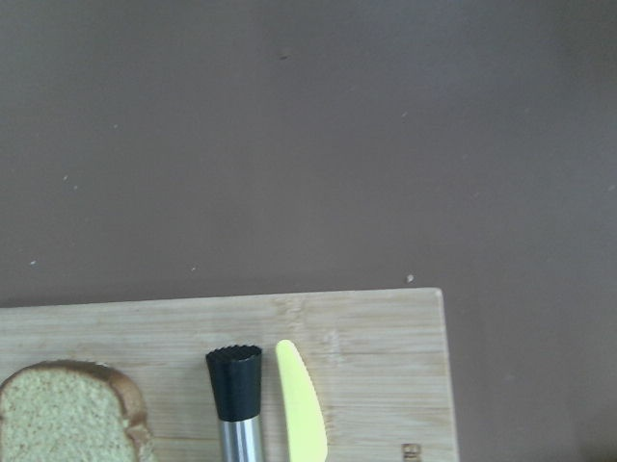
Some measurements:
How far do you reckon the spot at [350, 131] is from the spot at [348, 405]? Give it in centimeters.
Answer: Around 16.4 centimeters, point to point.
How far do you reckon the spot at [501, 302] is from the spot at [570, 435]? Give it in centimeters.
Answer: Around 8.1 centimeters, point to point.
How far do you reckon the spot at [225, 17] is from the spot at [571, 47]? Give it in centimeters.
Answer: Around 21.0 centimeters, point to point.
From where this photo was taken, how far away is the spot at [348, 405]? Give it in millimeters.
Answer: The spot at [348, 405] sits about 258 millimeters away.
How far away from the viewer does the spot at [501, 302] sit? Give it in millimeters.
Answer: I'd estimate 254 millimeters.
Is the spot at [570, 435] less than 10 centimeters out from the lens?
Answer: No
